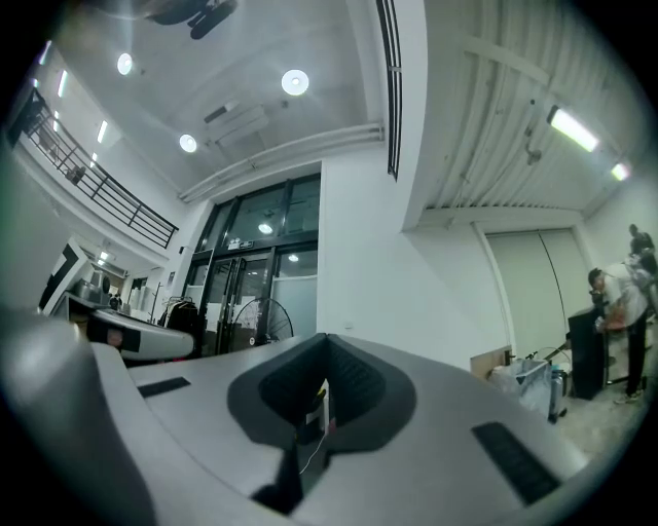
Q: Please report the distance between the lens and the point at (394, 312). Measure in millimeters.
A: 1537 millimeters
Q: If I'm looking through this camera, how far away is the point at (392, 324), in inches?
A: 58.8 inches
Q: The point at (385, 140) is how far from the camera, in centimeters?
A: 274.2 centimeters
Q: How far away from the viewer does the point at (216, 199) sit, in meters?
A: 3.886 meters
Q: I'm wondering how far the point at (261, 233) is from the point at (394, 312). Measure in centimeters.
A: 282.7 centimeters
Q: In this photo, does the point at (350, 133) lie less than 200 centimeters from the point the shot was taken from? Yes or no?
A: no
